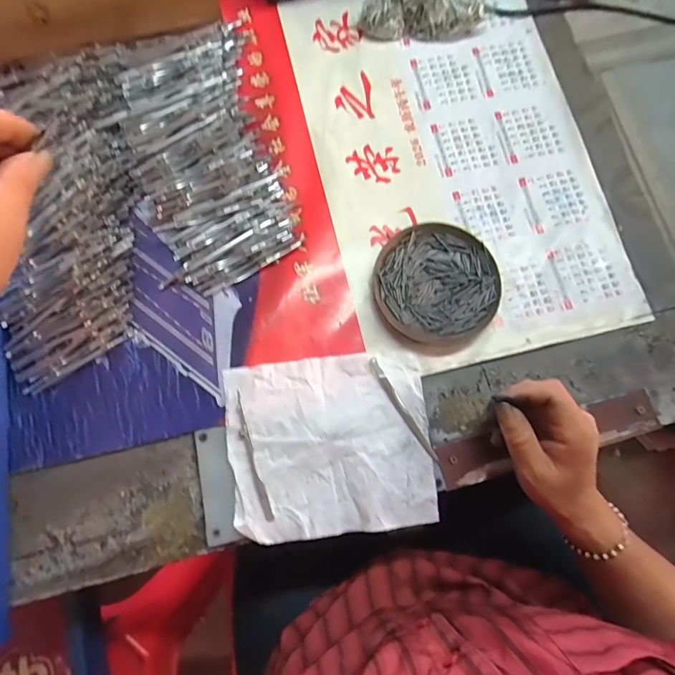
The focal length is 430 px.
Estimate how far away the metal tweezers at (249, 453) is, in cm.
36.6
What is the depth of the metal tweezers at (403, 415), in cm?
38.1
